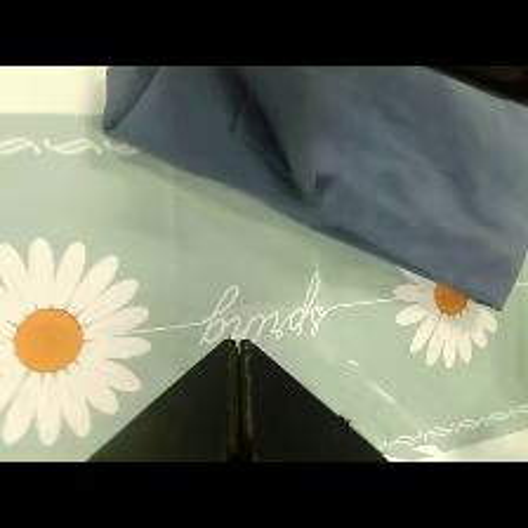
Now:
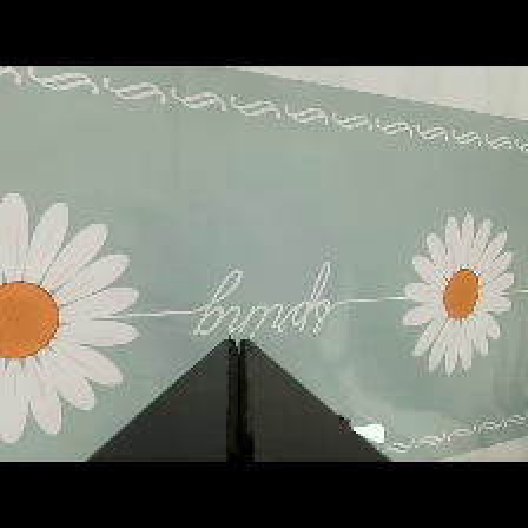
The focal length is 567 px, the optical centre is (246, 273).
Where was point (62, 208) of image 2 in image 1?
[79, 247]
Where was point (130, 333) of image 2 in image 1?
[144, 346]
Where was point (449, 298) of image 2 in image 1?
[439, 296]
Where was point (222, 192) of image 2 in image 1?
[214, 219]
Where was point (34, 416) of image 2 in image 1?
[66, 421]
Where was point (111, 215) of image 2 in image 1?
[120, 248]
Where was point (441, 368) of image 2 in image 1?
[441, 362]
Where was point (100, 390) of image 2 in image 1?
[121, 396]
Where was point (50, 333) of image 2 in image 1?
[76, 350]
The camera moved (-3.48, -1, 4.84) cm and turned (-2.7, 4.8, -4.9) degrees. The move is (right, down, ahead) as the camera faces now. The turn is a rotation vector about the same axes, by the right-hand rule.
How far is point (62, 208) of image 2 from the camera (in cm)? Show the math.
Same point in image 1: (79, 247)
Lens distortion: small
Corrected for the turn = (79, 247) rotated by (2.7, -4.8, 4.9) degrees = (29, 202)
Parallax in x = 29 − 62 = -33 px
Pixels from centre = 29 − 246 = -217 px
Depth = (focal length × move right − pixels from centre × move ahead) / parallax = (567 × (-3.48) − (-217) × 4.84) / (-33) = (-1973.16 − (-1050.28)) / (-33) = -922.88 / (-33) = 28.0 cm
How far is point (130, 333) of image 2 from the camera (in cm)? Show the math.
Same point in image 1: (144, 346)
Lens distortion: small
Corrected for the turn = (144, 346) rotated by (2.7, -4.8, 4.9) degrees = (90, 309)
Parallax in x = 90 − 130 = -40 px
Pixels from centre = 90 − 246 = -156 px
Depth = (focal length × move right − pixels from centre × move ahead) / parallax = (567 × (-3.48) − (-156) × 4.84) / (-40) = (-1973.16 − (-755.04)) / (-40) = -1218.12 / (-40) = 30.5 cm
